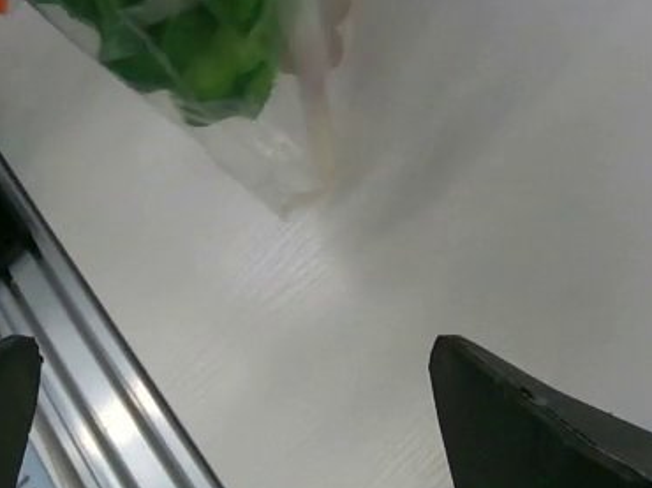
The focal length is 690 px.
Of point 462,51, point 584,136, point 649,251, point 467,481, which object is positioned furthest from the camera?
point 462,51

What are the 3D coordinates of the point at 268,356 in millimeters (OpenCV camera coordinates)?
(-34, 66, 401)

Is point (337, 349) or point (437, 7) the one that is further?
point (437, 7)

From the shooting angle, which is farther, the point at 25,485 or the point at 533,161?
the point at 25,485

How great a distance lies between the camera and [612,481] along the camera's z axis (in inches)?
3.19

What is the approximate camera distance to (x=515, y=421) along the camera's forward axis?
0.108m

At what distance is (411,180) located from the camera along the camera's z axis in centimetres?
40.5

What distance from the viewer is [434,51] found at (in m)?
0.427

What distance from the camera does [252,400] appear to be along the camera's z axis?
0.395 metres

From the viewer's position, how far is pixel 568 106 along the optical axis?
0.388 metres

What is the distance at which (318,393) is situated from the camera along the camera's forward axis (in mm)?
384

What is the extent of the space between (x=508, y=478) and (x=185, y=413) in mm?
323

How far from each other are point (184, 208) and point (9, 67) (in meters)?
0.240

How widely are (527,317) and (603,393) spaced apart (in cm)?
4.9

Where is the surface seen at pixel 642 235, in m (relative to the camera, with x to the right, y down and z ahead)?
(0.154, -0.004, 0.355)

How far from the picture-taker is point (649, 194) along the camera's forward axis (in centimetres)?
36.1

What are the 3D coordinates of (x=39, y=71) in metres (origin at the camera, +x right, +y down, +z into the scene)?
(-0.235, -0.142, 0.546)

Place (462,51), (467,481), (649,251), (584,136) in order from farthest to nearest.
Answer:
1. (462,51)
2. (584,136)
3. (649,251)
4. (467,481)

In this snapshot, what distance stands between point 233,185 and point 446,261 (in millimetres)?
148

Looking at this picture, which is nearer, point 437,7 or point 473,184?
point 473,184

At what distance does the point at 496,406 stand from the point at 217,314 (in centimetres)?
32.0

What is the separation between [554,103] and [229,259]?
0.207 meters

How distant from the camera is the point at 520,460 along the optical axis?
0.347 ft
